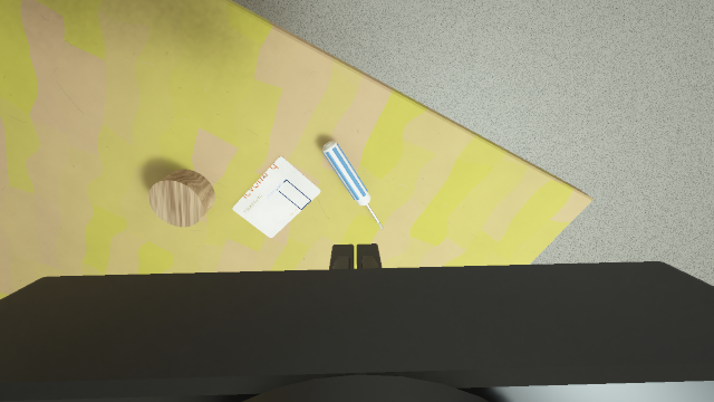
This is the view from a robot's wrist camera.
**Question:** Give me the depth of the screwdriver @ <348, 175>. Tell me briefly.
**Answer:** The picture puts the screwdriver @ <348, 175> at a depth of 28.8cm.

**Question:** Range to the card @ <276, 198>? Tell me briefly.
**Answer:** The card @ <276, 198> sits 31.9cm from the camera.

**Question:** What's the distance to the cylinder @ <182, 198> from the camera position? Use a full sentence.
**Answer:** From the viewpoint of this photo, the cylinder @ <182, 198> is 29.2cm away.

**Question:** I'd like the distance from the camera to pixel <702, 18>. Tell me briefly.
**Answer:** The camera sees pixel <702, 18> at a depth of 93.7cm.

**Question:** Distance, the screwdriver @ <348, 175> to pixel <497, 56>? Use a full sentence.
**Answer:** The direct distance between the screwdriver @ <348, 175> and pixel <497, 56> works out to 97.2cm.

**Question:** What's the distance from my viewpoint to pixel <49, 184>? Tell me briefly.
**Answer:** The depth at pixel <49, 184> is 32.1cm.

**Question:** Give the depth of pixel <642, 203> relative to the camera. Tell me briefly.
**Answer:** Pixel <642, 203> lies at roughly 123.7cm from the camera.

